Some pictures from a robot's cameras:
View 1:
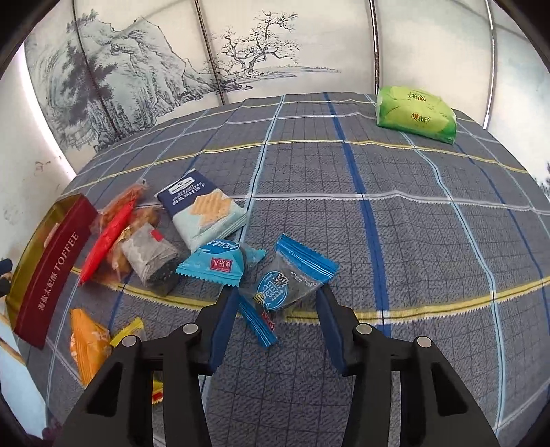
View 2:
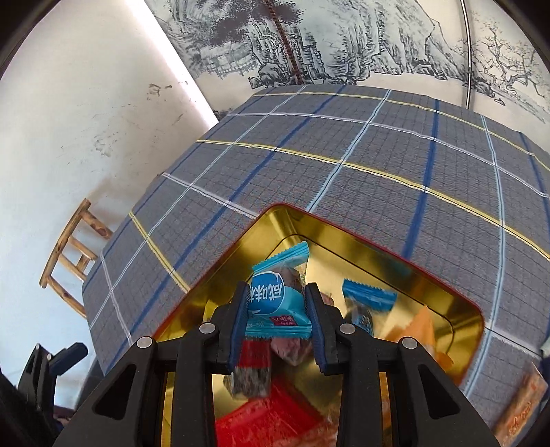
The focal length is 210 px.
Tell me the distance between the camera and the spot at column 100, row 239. 0.687 meters.
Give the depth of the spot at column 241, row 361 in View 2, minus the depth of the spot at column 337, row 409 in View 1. 0.033 meters.
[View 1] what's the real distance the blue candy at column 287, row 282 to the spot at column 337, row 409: 0.080 meters.
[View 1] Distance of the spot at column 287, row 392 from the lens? 0.092 meters.
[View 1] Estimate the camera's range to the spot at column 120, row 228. 0.170 meters.
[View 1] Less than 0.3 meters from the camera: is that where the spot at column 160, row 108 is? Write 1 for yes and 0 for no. 0
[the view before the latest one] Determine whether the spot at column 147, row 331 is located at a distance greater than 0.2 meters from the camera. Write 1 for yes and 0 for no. 0
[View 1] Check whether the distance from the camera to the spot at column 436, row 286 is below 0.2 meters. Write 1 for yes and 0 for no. 1
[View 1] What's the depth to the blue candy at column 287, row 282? 0.115 meters.
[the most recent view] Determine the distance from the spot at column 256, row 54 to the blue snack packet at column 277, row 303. 0.723 meters.
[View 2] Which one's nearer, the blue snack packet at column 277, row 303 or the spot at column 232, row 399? The blue snack packet at column 277, row 303.
